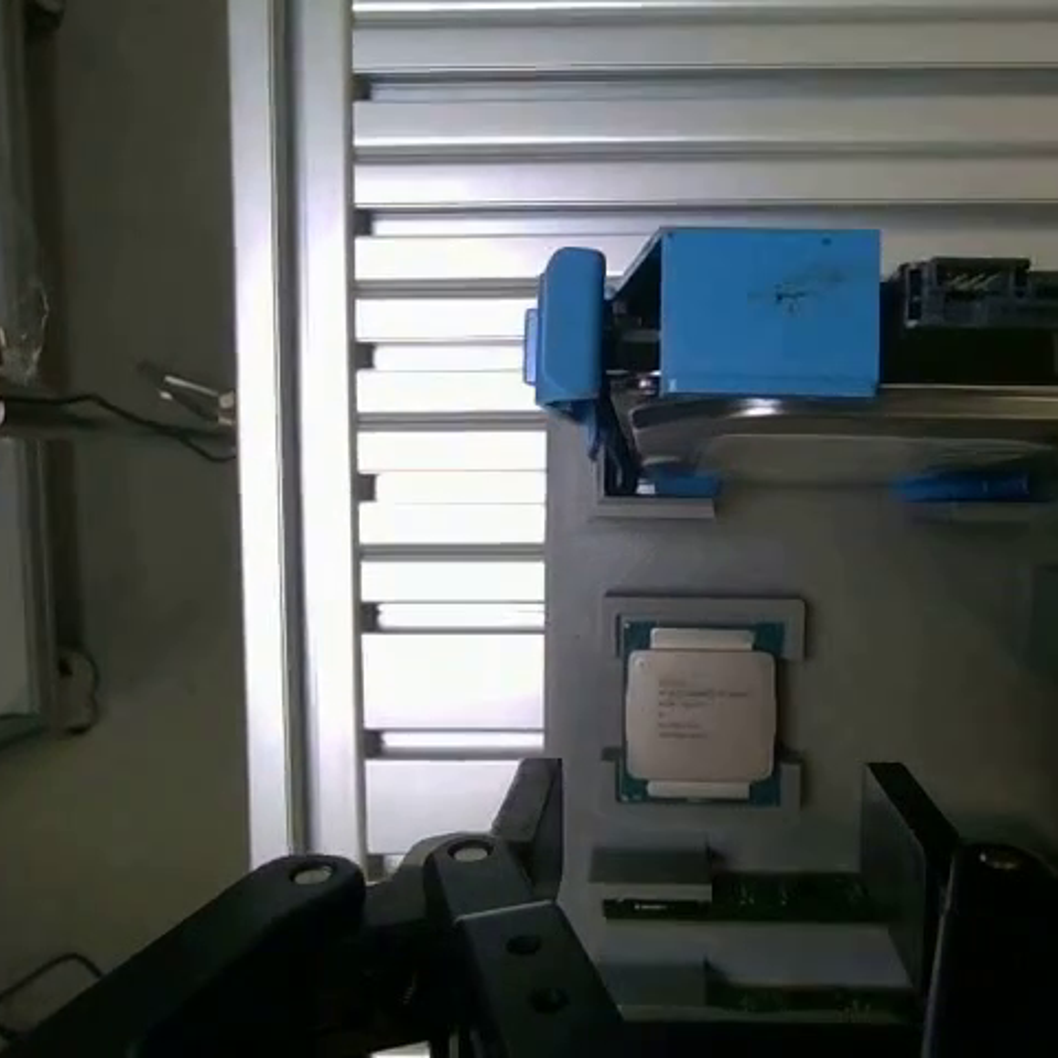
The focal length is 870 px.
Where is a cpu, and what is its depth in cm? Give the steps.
Location: (699, 713)
Endpoints: (700, 633), (700, 799)
Span in pixels = 799 − 633 = 166 px
Physical span ≈ 4.7 cm
Distance from the camera = focal length × physical span / span in pixels = 870 × 4.7 / 166 = 24.6 cm
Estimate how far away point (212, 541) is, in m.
1.09
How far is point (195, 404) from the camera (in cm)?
104.0
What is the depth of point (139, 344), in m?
1.06
